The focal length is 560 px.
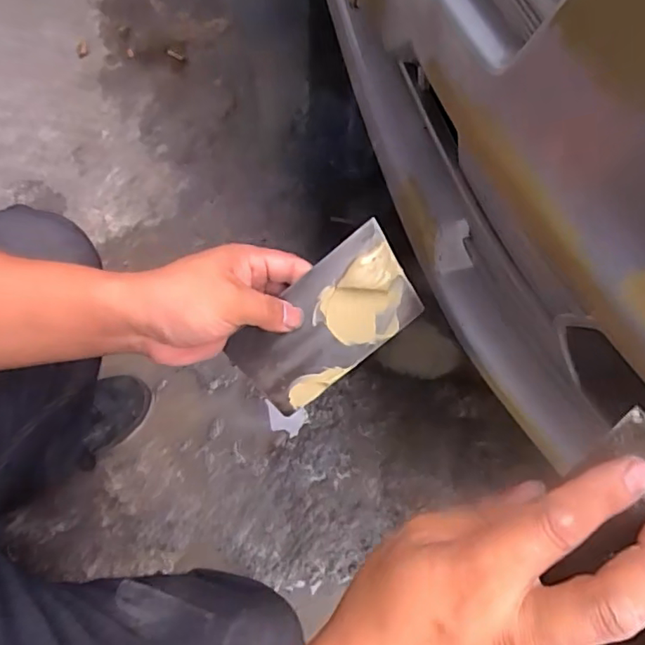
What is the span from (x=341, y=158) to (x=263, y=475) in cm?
58.7

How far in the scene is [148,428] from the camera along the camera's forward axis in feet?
2.63

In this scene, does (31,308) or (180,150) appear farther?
(180,150)

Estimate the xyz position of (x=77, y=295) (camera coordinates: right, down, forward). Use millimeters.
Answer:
(-150, -17, 343)

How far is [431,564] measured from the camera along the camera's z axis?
225 mm

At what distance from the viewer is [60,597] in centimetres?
41.8

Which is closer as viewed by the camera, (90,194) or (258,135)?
(90,194)

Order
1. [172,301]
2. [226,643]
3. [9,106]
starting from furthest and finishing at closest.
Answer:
1. [9,106]
2. [226,643]
3. [172,301]

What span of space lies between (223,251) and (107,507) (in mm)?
529

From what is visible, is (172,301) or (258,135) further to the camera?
(258,135)

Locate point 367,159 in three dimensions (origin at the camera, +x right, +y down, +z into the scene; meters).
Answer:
(0.082, -0.299, 1.022)

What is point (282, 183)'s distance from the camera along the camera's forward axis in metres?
1.03

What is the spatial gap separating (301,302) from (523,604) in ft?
0.76

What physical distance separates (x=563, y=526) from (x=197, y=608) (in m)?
0.32

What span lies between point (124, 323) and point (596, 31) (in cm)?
28.3

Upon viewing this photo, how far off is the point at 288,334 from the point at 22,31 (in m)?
1.03

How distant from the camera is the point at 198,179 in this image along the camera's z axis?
40.27 inches

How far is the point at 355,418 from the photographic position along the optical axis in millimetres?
815

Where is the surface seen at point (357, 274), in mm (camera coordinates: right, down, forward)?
(24, -32, 377)

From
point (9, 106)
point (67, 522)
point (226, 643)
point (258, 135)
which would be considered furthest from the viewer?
point (258, 135)

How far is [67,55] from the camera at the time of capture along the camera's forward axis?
1080mm

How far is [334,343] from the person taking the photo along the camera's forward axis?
39.6 cm

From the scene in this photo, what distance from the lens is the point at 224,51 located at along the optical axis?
3.771ft
